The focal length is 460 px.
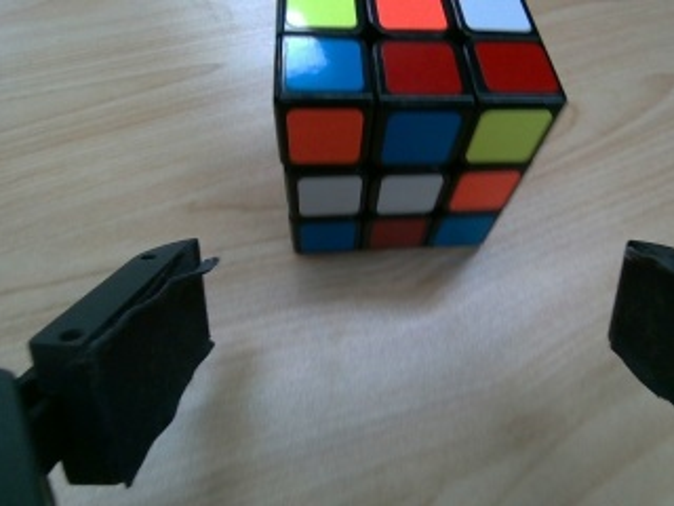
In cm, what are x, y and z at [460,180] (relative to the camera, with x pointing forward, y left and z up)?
(10.6, -2.9, 1.7)

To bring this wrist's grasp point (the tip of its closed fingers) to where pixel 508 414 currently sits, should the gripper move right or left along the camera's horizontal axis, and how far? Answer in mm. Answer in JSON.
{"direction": "right", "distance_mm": 27}

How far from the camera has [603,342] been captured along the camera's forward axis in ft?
0.40

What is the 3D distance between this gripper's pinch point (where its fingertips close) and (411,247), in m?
0.02

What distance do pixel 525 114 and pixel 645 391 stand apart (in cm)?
8.2

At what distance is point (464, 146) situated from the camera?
0.314 feet

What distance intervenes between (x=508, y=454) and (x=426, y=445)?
2.0 cm

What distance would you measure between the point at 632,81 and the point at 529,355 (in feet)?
0.42

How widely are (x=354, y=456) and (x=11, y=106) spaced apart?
0.512 ft

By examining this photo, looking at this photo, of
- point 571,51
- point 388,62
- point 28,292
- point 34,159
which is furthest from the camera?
point 571,51

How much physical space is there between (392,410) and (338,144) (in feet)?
0.21

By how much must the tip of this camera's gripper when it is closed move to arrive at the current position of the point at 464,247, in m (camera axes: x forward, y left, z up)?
(0.023, -0.022, 0.008)

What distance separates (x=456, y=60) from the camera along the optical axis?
8.2 cm

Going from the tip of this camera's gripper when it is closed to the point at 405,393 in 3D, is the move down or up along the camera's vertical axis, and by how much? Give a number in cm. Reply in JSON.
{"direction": "down", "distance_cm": 2.9}

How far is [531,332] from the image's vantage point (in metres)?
0.12

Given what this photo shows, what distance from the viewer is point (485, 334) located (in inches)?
4.80

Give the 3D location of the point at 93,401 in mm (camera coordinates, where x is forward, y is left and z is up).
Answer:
(62, 32, -20)

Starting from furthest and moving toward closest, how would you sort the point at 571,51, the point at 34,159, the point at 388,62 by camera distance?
1. the point at 571,51
2. the point at 34,159
3. the point at 388,62

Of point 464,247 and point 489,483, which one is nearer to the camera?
point 489,483

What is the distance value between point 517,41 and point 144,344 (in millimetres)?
89

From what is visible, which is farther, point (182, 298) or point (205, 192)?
point (205, 192)

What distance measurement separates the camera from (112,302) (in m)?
0.07

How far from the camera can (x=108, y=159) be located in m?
0.15

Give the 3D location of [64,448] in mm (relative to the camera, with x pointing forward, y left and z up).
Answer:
(64, 37, -27)

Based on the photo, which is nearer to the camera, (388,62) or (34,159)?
(388,62)

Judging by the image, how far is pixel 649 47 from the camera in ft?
0.61

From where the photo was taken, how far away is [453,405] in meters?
0.11
